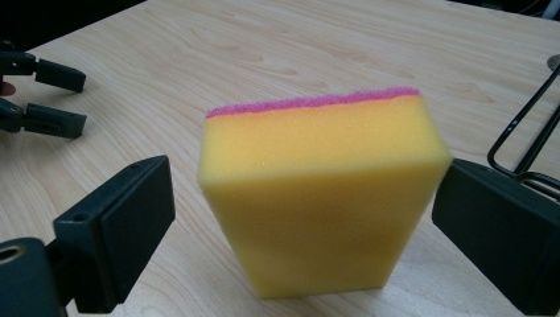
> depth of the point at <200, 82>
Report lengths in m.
about 0.301 metres
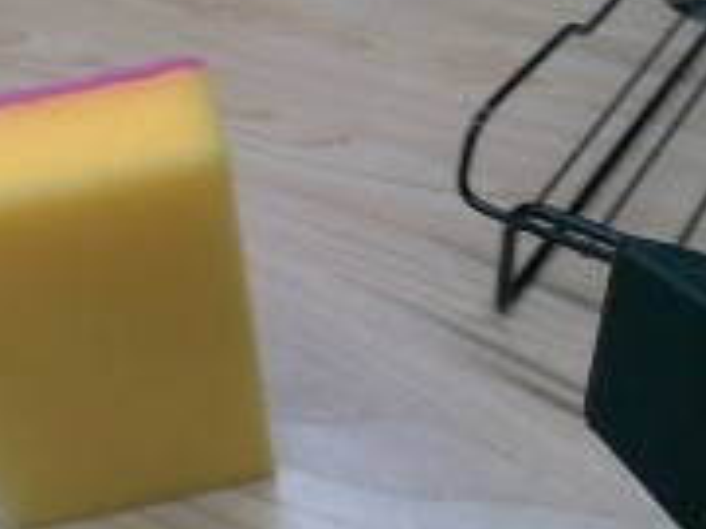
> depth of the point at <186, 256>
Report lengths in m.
about 0.157 metres
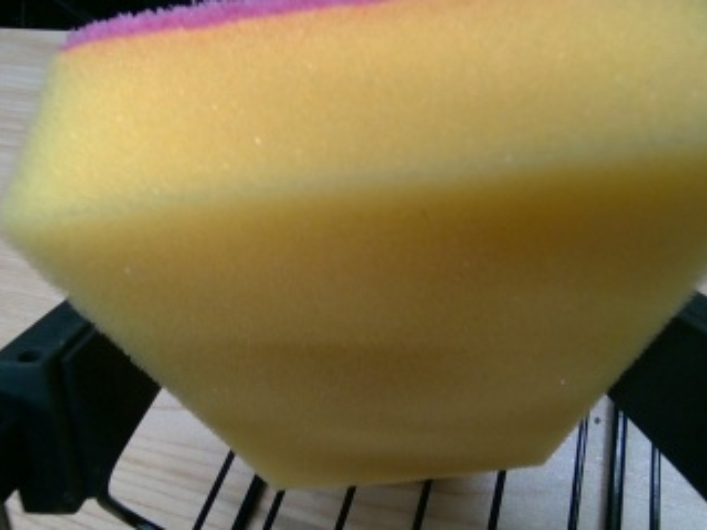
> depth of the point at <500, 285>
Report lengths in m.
about 0.043 metres
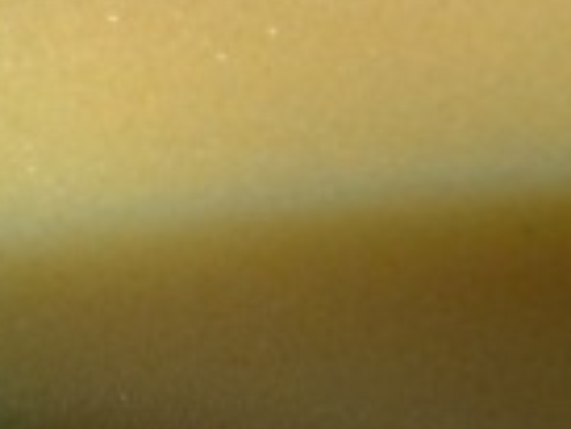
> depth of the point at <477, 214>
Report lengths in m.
about 0.039 metres
